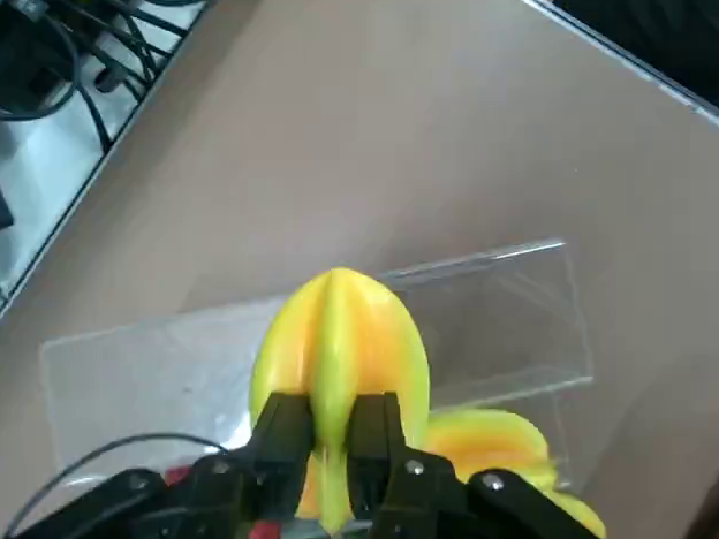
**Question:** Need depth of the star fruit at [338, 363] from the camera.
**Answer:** 14.6 cm

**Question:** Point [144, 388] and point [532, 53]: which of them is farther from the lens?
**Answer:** Point [532, 53]

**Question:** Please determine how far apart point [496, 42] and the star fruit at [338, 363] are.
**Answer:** 36.4 cm

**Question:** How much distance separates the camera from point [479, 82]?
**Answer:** 39.3 cm

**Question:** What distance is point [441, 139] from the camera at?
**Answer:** 39.1 cm

